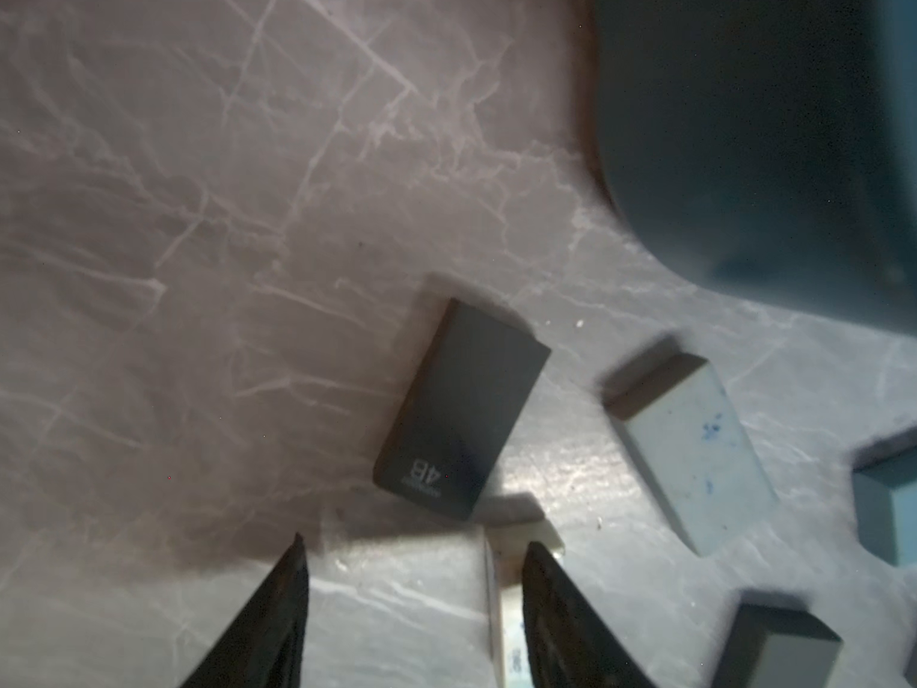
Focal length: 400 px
Prompt: Suppose the frame were flipped horizontally; would the white sleeved eraser at column 674, row 417 then be rightward of the dark eraser at column 481, row 364?
A) yes
B) no
Response: B

Prompt: Measuring the gap starting at the gripper and ending at the white sleeved eraser at column 674, row 417, which direction would the ruler point, from the camera's view, right or left?
A) right
B) left
Response: A

